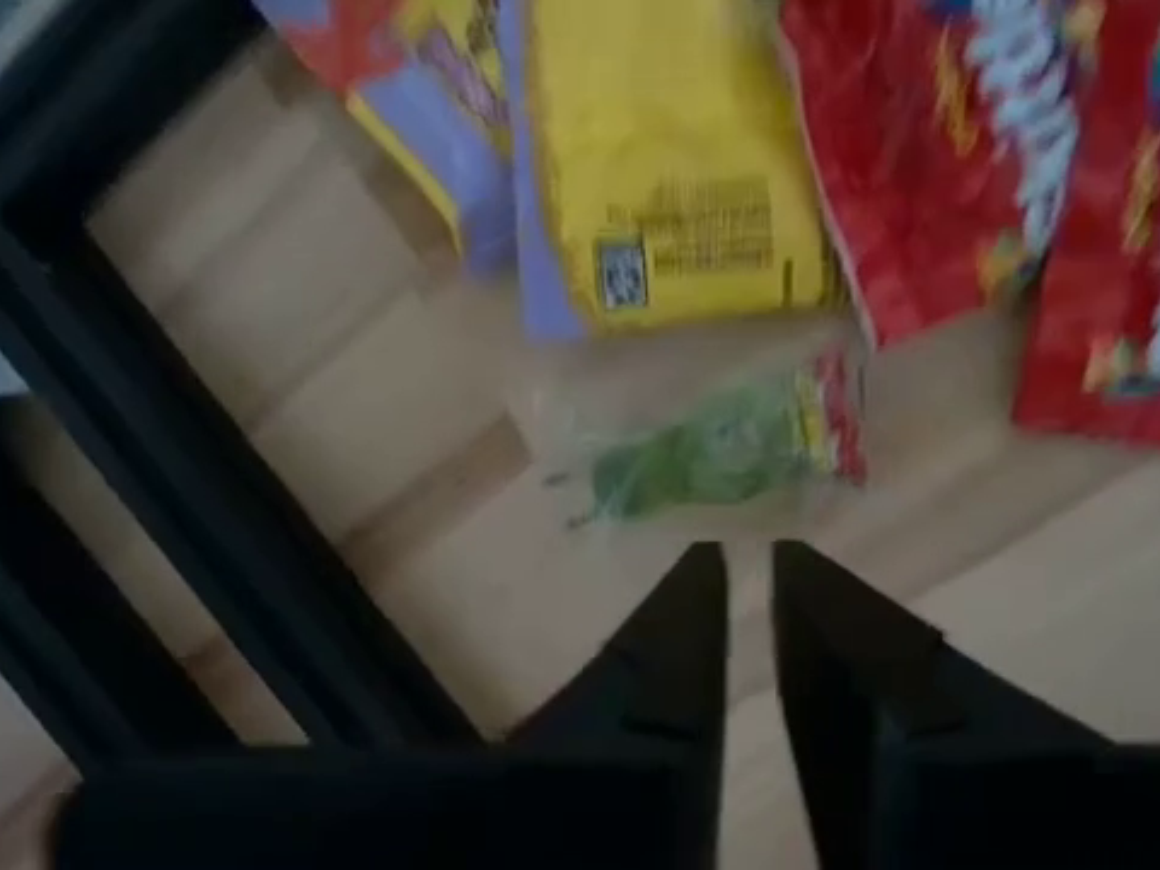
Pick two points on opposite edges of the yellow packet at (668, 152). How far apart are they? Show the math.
Actual size: about 5.3 cm
Endpoints: (515, 172), (798, 136)
Size in the image = sqrt((798 - 515)^2 + (172 - 136)^2) = 285 px
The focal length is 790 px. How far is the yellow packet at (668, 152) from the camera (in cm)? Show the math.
Distance from the camera = focal length * actual size / size in the image = 790 * 5.3 / 285 = 14.7 cm
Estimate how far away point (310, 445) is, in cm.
17.9
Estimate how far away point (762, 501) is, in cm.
16.5
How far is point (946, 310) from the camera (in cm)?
14.4
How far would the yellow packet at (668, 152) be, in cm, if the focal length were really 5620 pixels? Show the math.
Distance from the camera = focal length * actual size / size in the image = 5620 * 5.3 / 285 = 104.5 cm
